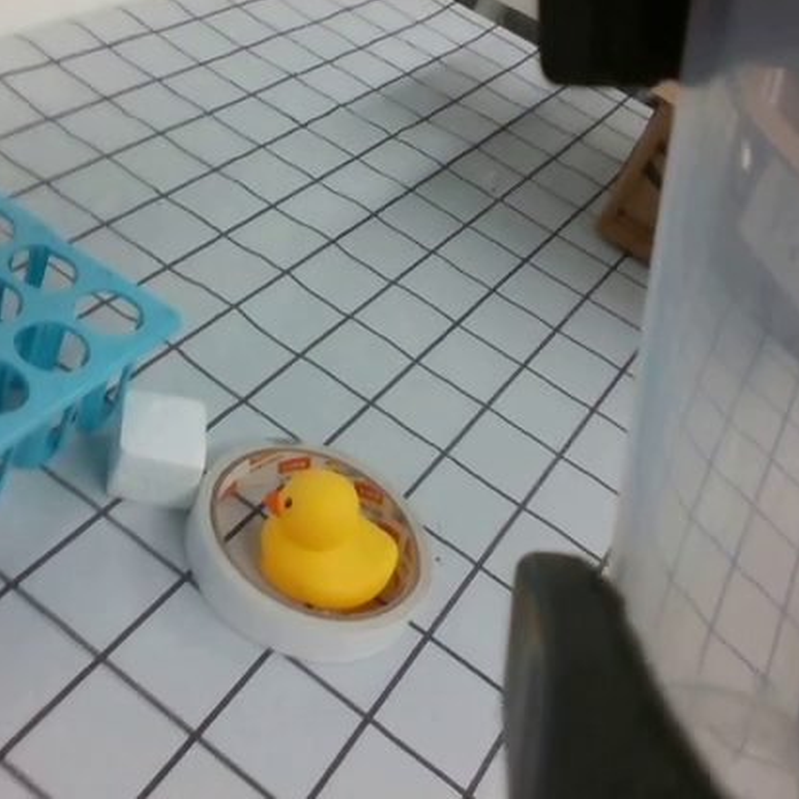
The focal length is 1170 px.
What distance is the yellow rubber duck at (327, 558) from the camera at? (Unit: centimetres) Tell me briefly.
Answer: The distance between the lens and the yellow rubber duck at (327, 558) is 42.1 cm.
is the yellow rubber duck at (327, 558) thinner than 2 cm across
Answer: no
